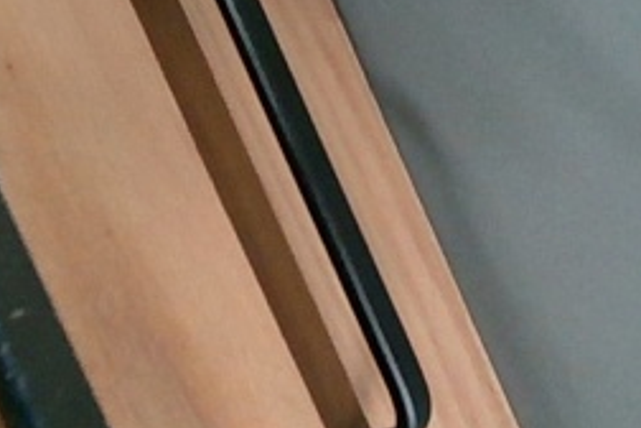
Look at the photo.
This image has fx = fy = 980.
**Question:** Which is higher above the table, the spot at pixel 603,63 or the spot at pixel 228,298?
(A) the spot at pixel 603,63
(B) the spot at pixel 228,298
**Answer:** B

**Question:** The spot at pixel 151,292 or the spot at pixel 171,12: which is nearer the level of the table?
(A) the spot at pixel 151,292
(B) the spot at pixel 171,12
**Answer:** B

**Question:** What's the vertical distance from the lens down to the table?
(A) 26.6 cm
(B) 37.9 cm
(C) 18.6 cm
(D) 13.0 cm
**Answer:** B

